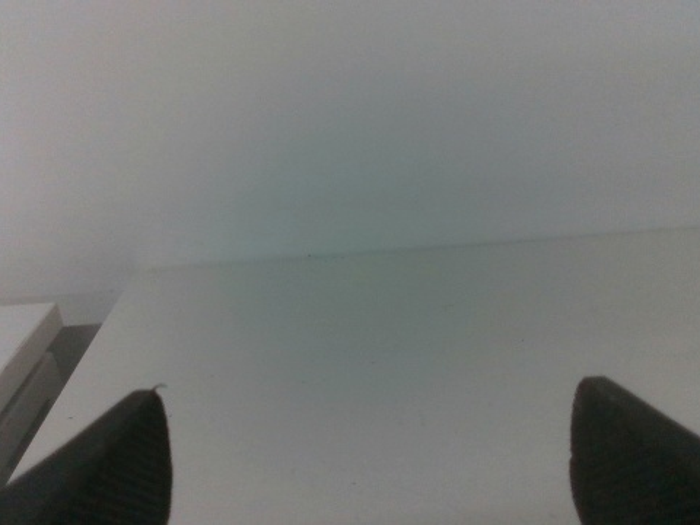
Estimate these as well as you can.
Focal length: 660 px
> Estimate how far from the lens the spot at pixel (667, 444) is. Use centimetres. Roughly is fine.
9 cm
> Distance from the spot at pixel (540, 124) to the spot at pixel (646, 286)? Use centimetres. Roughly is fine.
17 cm
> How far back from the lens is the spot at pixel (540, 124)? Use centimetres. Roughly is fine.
60 cm
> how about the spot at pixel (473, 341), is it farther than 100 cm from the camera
nope
